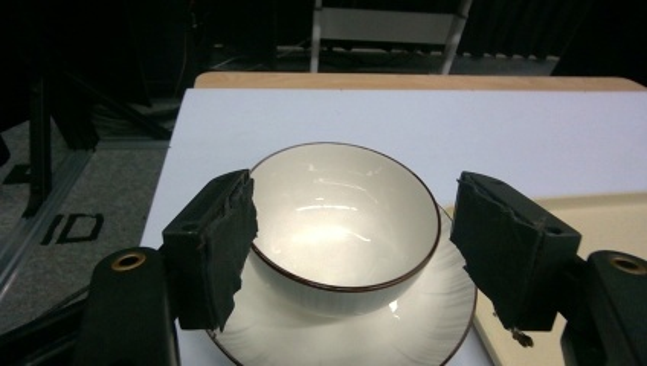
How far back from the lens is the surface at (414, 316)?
Approximately 8.1in.

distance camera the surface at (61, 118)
Approximately 46.4in.

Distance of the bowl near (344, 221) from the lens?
Approximately 9.7in.

